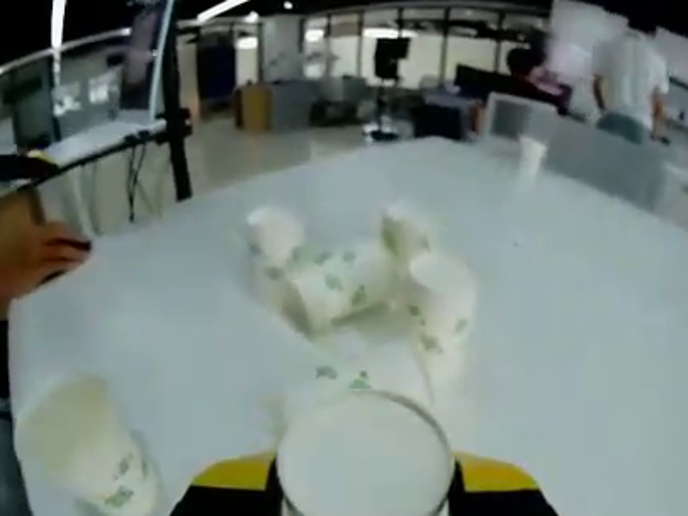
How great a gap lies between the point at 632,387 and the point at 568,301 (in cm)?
13.6

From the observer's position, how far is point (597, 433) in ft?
0.663

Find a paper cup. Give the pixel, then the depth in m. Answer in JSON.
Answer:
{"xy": [362, 498], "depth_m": 0.081}

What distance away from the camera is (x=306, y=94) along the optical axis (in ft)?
15.500

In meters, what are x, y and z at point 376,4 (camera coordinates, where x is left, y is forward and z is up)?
(-0.433, 4.609, 4.005)

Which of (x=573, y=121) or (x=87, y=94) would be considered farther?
(x=87, y=94)

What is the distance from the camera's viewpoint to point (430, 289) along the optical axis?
0.234 meters

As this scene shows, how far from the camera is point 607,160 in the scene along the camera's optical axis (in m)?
0.787

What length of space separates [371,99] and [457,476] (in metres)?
5.319

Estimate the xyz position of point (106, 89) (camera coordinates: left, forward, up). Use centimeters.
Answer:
(350.5, 405.7, 260.4)

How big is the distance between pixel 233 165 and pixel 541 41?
320.8 cm

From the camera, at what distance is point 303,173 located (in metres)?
0.734

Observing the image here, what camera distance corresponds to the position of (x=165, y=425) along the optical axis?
0.220m

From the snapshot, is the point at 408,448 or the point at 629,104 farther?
the point at 629,104

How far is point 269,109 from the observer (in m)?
4.689

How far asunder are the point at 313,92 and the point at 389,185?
15.345 feet

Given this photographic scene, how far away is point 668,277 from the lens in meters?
0.414

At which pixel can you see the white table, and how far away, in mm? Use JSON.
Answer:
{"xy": [615, 398], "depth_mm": 230}

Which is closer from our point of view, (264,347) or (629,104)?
(264,347)
